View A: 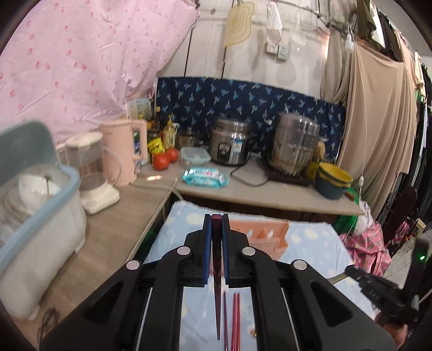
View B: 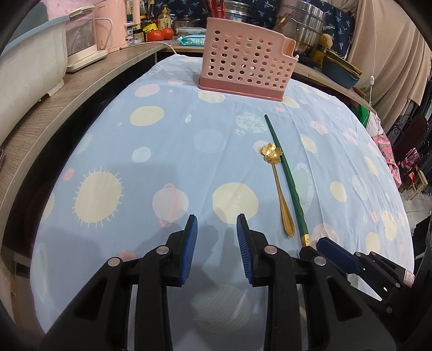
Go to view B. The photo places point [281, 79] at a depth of 0.278 m.
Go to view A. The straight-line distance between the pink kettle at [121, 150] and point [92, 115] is 0.258 m.
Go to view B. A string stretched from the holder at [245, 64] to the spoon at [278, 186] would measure 0.224 m.
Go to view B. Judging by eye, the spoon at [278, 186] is 0.182 m from the camera.
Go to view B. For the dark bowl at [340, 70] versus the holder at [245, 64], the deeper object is the dark bowl.
